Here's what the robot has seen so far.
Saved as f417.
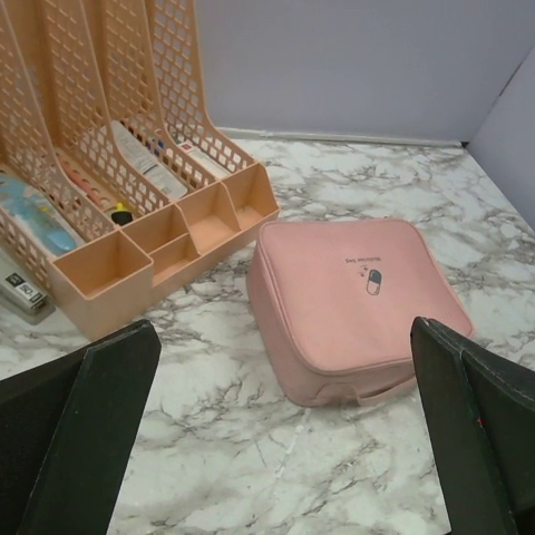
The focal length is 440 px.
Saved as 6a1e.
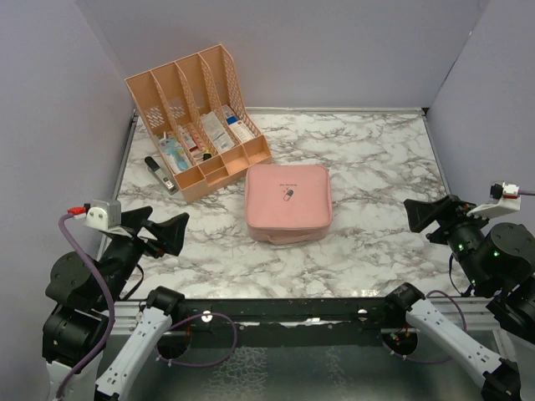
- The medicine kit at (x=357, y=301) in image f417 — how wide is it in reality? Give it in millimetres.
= 260
